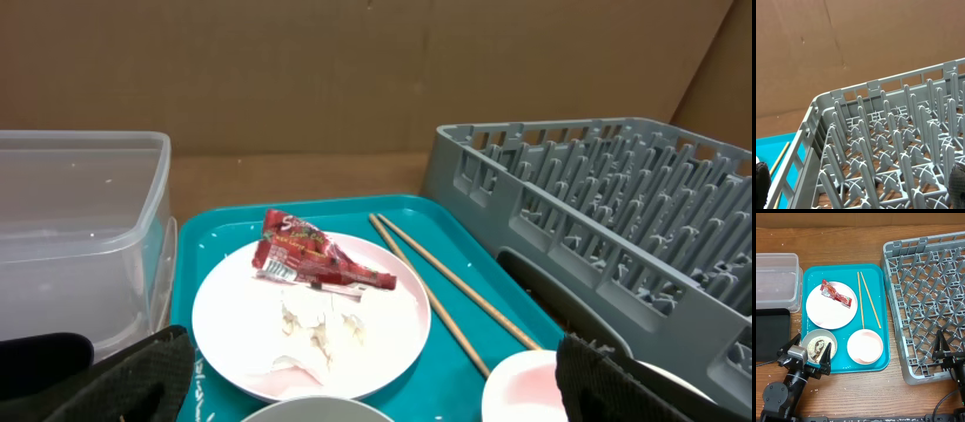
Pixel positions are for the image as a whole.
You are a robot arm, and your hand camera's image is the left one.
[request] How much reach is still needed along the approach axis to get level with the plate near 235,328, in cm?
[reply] 14.4 cm from the fingertips.
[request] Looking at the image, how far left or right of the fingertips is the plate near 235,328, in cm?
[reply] Should be 10.5 cm left.
